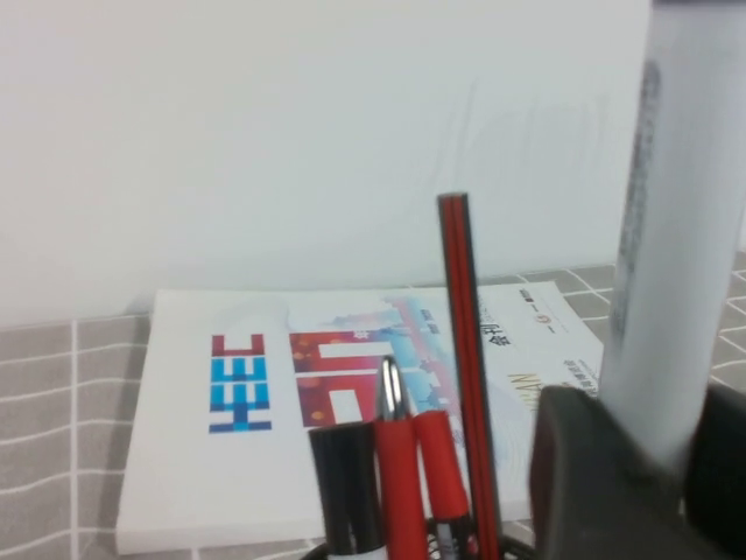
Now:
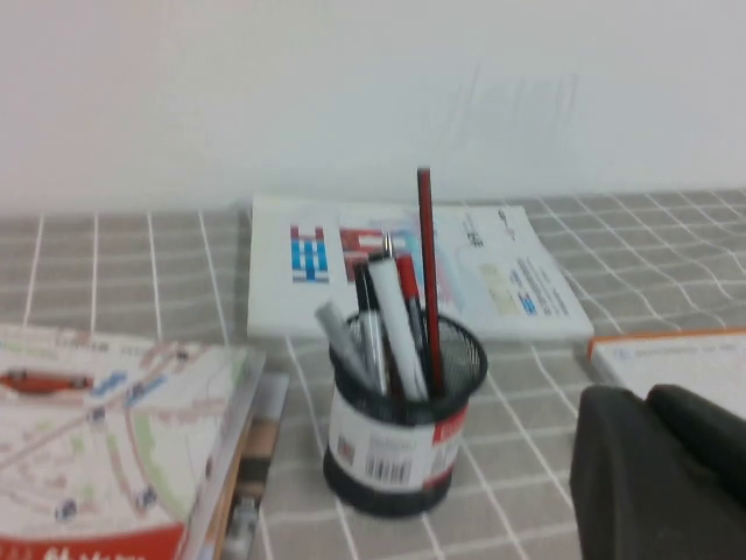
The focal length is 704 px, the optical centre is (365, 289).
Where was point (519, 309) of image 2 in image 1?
hidden
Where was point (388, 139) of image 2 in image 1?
[353, 199]
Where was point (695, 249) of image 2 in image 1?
out of view
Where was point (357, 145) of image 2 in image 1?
[308, 210]
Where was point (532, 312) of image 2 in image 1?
hidden
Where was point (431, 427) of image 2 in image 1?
out of view
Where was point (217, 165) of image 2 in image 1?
[98, 252]
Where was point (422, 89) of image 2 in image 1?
[396, 124]
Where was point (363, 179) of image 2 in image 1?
[320, 258]
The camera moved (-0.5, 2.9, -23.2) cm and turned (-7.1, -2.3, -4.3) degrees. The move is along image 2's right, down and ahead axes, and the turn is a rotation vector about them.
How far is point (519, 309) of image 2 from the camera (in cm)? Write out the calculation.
Match in image 1: hidden, so can't triangulate
Estimated depth ≈ 58.8 cm
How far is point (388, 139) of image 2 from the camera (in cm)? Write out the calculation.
Match in image 1: (353, 199)
Lens distortion: small
Without the rotation = (353, 199) rotated by (7.1, 2.3, 4.3) degrees = (392, 109)
Disparity in y = 109 - 139 = -30 px
Pixels from centre = 109 - 289 = -180 px
Depth = (focal length * move down - pixels from centre * move ahead) / disparity = (704 * 2.9 - (-180) * (-23.2)) / (-30) = (2041.6 - 4176) / (-30) = -2134.4 / (-30) = 71.1 cm
